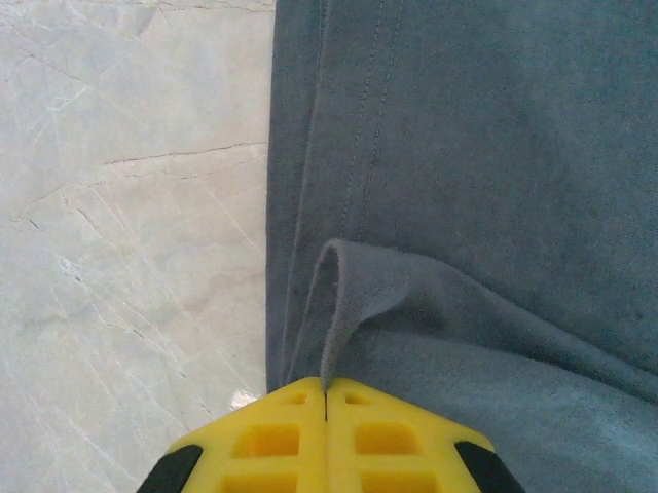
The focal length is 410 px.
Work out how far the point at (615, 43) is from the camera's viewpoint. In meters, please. 0.110 meters
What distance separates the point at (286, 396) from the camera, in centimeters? 8.0 centimeters
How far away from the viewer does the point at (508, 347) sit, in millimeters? 121 millimeters
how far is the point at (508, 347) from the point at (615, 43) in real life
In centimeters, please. 9.1 centimeters
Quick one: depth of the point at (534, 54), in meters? 0.114 meters
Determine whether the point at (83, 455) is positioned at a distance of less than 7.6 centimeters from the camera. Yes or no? No
